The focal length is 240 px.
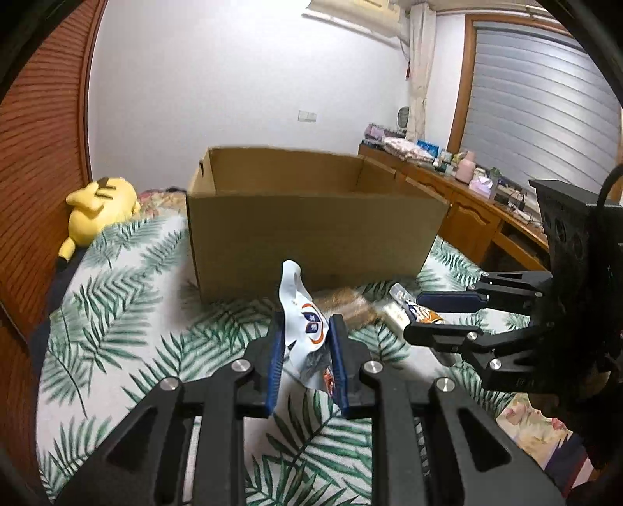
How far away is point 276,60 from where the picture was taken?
1.43 m

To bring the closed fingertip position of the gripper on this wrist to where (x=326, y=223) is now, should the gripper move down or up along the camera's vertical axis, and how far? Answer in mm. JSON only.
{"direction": "up", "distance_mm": 68}

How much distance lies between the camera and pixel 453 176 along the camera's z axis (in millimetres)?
1533

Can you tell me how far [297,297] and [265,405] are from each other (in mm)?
58

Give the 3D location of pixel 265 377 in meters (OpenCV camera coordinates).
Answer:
(-0.015, 0.042, 0.076)

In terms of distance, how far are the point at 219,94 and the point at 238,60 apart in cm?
32.9

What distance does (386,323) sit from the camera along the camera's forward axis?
0.26 m

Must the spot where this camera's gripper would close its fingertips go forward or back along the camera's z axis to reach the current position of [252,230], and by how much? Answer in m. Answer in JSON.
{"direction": "forward", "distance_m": 0.075}

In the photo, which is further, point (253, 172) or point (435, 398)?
point (253, 172)

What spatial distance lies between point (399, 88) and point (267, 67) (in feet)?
4.47

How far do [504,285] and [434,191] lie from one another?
1553mm

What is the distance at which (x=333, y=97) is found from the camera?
1789 millimetres

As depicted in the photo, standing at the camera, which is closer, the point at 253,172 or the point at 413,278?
the point at 413,278

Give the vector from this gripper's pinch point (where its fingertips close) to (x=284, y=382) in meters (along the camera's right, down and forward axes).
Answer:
(-0.021, 0.070, 0.052)

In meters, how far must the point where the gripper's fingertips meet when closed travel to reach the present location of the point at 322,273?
0.14

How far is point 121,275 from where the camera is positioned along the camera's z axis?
0.24 metres

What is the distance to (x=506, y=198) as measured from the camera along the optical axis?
122.5 cm

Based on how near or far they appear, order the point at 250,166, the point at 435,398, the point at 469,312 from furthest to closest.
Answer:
1. the point at 250,166
2. the point at 469,312
3. the point at 435,398

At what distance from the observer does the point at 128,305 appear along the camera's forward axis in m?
0.21

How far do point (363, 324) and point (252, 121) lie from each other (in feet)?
6.39

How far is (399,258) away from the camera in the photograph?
301 millimetres

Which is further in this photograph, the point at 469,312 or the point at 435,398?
the point at 469,312

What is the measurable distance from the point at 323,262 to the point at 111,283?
270 mm

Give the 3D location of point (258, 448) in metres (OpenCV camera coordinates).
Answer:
(-0.037, 0.137, 0.130)

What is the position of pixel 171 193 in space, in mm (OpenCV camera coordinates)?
(-718, -339, 1068)

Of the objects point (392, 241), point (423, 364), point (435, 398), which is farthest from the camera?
point (392, 241)

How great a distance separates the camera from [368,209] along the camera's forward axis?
0.761 feet
